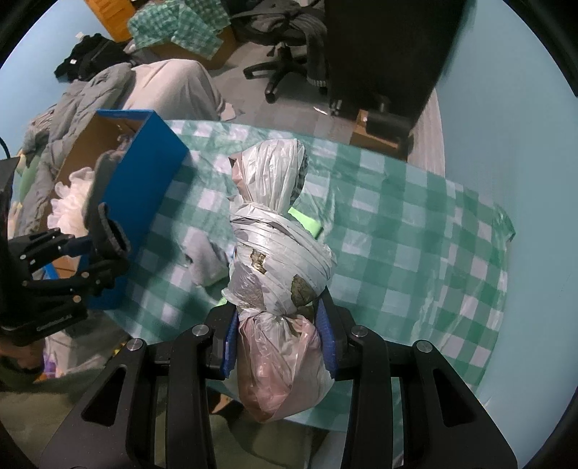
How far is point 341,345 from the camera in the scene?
0.240 feet

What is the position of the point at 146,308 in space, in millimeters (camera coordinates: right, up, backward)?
(-201, -116, -276)

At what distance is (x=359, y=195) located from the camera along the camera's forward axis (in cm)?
27.2

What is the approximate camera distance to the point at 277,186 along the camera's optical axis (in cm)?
10.6

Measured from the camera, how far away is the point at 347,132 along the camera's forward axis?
3.476 ft

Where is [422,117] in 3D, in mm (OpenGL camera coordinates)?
(654, 528, -761)

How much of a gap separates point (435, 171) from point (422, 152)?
0.668ft

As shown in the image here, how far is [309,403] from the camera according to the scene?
0.282 ft

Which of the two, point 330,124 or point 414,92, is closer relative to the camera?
point 414,92

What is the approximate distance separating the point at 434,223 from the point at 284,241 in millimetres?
254

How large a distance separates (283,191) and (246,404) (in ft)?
0.349

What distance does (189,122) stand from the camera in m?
0.344

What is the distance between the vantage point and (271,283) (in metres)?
0.096

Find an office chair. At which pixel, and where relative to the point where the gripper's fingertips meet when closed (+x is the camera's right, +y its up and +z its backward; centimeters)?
(289, 54), offset (5.3, 112.4, -89.6)

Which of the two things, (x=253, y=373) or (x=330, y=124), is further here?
(x=330, y=124)

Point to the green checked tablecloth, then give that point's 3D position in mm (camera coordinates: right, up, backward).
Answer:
(415, 235), at (175, -3, -249)

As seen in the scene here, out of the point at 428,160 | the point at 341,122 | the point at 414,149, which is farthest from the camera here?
the point at 341,122

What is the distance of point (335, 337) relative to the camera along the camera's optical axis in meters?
0.077

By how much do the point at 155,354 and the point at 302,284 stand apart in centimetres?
7.1

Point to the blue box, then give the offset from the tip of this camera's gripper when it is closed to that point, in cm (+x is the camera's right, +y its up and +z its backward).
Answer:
(144, 180), offset (-19.2, 11.0, -13.3)

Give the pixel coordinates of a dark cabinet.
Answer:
(390,47)
